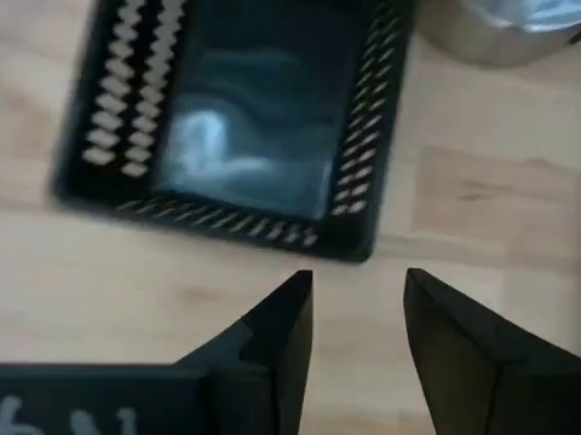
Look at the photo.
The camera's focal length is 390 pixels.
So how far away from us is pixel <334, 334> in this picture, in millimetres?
It's about 194 mm away.
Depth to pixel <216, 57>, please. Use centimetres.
20.3 cm.
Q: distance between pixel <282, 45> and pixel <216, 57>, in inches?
About 1.4 in.
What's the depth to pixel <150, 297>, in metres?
I'd say 0.195 m.
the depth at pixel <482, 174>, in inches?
The depth is 7.9 in.
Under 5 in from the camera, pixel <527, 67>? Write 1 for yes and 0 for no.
0
